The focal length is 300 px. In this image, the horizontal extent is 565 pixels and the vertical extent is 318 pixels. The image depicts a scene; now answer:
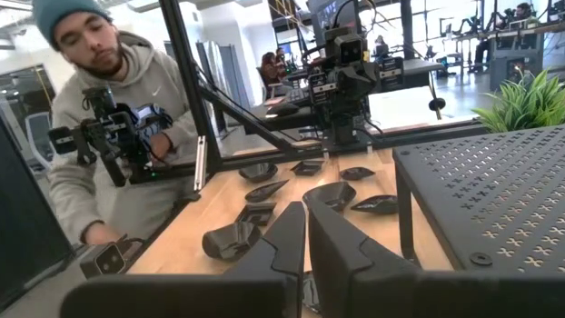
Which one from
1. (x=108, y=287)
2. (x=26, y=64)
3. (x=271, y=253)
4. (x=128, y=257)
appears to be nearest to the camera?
(x=108, y=287)

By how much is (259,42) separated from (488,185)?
4.080m

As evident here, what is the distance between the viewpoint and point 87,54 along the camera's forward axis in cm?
66.7

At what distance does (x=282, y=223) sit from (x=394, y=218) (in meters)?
0.387

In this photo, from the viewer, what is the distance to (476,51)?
3.477 m

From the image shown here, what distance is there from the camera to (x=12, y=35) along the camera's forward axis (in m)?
3.266

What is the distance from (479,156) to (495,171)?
0.101 feet

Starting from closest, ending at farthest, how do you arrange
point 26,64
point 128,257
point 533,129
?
point 533,129
point 128,257
point 26,64

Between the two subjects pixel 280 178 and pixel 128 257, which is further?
pixel 280 178

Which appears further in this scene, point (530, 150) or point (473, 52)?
point (473, 52)

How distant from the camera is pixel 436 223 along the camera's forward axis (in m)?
0.179

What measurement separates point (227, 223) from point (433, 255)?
1.061ft

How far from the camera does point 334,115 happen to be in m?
0.728

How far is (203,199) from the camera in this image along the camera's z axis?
0.638m

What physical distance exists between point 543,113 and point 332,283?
1.607 ft

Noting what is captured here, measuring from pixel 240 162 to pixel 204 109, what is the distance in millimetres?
168

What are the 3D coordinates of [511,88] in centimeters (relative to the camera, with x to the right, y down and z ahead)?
(36.5, -11.2, 46.9)

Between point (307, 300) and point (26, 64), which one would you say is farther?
point (26, 64)

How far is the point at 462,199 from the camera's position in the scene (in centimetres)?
19.3

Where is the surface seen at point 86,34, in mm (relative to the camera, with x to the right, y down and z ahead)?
(-439, -278, 650)

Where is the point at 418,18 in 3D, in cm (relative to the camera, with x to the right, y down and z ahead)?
(157.5, -162.9, 342.7)

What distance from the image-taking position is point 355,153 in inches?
27.73

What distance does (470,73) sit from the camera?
11.620ft
